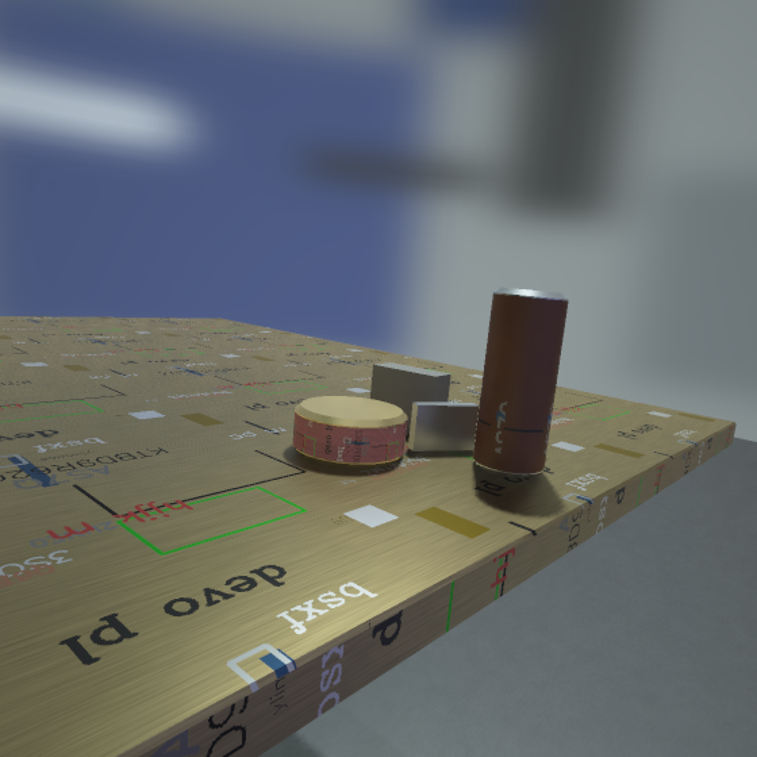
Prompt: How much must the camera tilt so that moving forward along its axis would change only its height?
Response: ~80 degrees.

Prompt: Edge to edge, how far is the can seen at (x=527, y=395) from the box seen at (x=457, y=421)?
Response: ~1.6 cm.

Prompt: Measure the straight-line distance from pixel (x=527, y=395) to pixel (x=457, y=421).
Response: ~7.8 cm.

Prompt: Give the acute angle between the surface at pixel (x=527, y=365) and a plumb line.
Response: ~0 degrees.

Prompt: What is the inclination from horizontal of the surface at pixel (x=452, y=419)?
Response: ~90 degrees.

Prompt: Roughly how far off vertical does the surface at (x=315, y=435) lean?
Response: ~0 degrees.

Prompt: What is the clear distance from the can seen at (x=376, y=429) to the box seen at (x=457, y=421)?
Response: ~0.9 cm.

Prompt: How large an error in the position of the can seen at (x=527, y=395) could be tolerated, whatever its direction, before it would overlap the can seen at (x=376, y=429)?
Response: ~5.2 cm.

